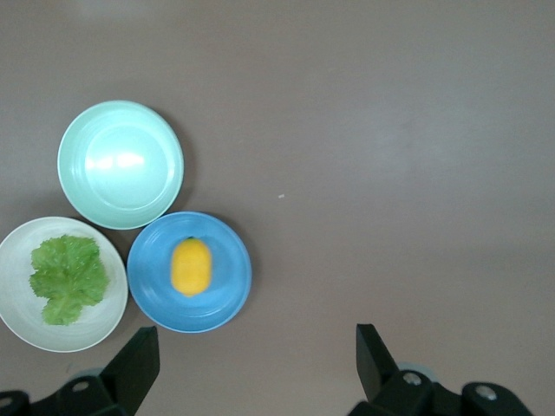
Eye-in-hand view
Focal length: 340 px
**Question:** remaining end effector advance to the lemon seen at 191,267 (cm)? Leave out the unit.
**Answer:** 32.4

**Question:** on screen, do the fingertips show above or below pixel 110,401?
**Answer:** Above.

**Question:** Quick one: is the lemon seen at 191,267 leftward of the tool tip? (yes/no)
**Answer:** Yes.

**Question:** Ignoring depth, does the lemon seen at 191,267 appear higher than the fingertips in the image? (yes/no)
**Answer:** Yes.

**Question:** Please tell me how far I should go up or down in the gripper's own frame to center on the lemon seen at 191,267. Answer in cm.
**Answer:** down 6.3

